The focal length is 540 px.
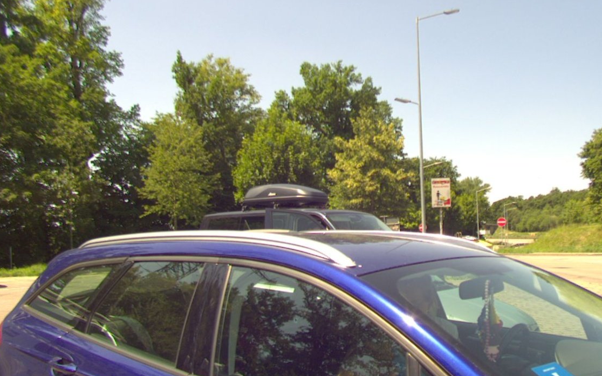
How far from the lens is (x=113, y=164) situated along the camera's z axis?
3945 centimetres

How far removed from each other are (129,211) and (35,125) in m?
10.0

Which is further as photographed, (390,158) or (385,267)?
(390,158)

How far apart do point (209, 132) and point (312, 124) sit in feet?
90.6

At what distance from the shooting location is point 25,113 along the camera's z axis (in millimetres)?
27695

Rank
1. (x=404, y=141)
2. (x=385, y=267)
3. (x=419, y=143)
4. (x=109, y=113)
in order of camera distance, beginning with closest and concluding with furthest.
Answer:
(x=385, y=267), (x=404, y=141), (x=419, y=143), (x=109, y=113)

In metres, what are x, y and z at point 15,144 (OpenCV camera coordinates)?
(-13.37, -1.91, 26.69)

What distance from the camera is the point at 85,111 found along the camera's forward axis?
120ft

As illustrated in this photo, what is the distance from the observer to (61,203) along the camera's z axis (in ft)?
100

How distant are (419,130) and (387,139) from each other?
345cm

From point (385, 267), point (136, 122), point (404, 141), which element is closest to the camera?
point (385, 267)

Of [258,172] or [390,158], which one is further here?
[258,172]

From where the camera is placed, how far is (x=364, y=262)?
251 centimetres

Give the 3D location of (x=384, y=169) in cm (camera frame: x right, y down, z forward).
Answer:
(386, -83, 2445)

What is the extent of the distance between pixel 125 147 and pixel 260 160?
12.5 metres

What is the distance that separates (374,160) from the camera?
2452 centimetres

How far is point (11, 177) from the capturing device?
86.2 feet

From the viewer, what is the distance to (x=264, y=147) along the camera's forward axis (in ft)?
118

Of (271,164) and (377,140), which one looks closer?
(377,140)

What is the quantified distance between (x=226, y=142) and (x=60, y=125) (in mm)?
20660

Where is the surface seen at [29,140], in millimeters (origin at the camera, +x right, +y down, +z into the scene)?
(-13093, -2188, 27443)

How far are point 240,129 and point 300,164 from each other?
15973 mm

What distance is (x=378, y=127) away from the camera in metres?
25.4
